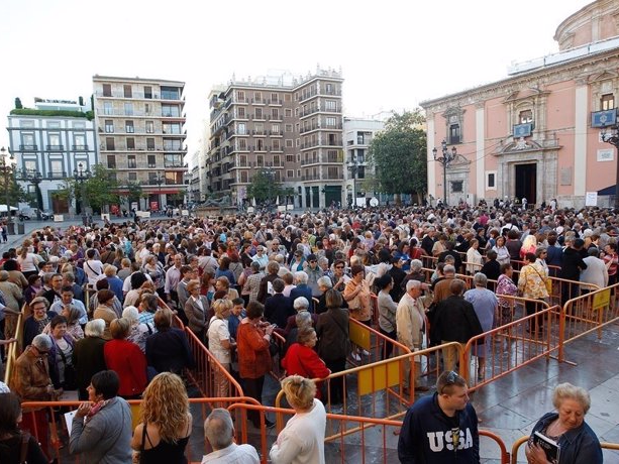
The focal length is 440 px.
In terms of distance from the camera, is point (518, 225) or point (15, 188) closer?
point (518, 225)

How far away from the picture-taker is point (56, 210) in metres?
56.0

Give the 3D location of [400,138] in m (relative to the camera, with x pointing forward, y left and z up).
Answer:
(45.24, -9.35, 9.62)

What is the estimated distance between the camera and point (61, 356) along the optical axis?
16.0 ft

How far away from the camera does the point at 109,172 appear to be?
52.0 meters

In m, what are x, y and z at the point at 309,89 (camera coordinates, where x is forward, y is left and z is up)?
(63.56, 0.00, 20.67)

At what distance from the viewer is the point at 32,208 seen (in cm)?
5232

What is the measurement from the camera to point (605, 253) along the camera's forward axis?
9.53 metres

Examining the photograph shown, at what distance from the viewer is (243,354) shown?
511cm

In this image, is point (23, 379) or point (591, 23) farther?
point (591, 23)

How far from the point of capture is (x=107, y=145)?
59.2m

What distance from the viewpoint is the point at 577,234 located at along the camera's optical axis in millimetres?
11156

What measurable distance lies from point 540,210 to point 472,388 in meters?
20.4

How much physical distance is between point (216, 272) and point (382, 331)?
3628 mm

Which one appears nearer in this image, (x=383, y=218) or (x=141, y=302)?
(x=141, y=302)

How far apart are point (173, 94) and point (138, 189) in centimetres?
1652

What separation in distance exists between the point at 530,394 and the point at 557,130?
30842 millimetres

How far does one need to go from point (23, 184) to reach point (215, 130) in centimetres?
3177

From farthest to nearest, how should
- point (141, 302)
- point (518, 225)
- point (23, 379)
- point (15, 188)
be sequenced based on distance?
point (15, 188) → point (518, 225) → point (141, 302) → point (23, 379)

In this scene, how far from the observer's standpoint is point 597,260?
27.7 feet

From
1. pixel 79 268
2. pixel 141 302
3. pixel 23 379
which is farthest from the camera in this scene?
pixel 79 268

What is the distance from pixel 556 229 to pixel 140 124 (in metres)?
58.4

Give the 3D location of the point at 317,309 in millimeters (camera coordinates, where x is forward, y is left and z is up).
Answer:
(7586, -139, -1333)
